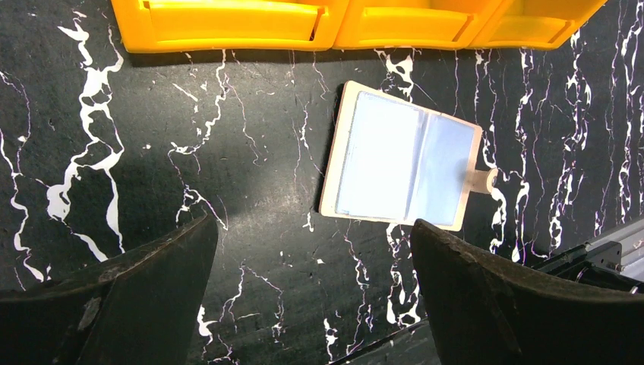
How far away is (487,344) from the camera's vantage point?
0.271 feet

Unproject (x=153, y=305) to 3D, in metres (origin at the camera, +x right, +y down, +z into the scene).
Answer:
(-0.047, 0.034, 0.094)

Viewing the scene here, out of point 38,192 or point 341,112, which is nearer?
point 38,192

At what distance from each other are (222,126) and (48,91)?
0.10 meters

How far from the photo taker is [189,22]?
0.17m

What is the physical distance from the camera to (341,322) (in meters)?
0.28

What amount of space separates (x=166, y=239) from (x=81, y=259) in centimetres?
12.6

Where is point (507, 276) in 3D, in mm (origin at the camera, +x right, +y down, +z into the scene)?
(47, 22, 81)

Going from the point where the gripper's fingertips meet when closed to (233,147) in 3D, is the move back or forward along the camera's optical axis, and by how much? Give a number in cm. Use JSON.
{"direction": "forward", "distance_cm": 7.5}

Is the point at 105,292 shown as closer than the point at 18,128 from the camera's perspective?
Yes

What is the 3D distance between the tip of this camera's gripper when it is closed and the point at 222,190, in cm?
9.9

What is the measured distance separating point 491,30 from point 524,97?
12.9cm

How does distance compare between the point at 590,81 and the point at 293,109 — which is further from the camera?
the point at 590,81

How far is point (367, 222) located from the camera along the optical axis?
11.06 inches

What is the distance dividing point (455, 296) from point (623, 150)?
51.5cm

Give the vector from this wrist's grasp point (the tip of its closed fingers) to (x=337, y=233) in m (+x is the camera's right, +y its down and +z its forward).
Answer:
(0.020, 0.021, 0.120)

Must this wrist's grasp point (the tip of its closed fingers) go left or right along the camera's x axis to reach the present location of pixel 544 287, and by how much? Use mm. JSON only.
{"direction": "right", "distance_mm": 53}

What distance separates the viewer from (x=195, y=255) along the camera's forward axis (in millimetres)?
125

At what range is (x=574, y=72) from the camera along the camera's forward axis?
37.3cm

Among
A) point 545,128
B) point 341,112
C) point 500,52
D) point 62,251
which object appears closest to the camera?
point 62,251

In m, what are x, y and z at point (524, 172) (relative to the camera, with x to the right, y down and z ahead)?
(0.231, -0.015, 0.360)

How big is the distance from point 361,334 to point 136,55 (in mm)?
278

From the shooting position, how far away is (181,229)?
0.12 metres

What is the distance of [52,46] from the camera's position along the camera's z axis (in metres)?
0.18

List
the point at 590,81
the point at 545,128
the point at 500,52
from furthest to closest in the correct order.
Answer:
1. the point at 590,81
2. the point at 545,128
3. the point at 500,52

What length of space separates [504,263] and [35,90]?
0.23 metres

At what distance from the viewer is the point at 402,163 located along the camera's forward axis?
28.0 cm
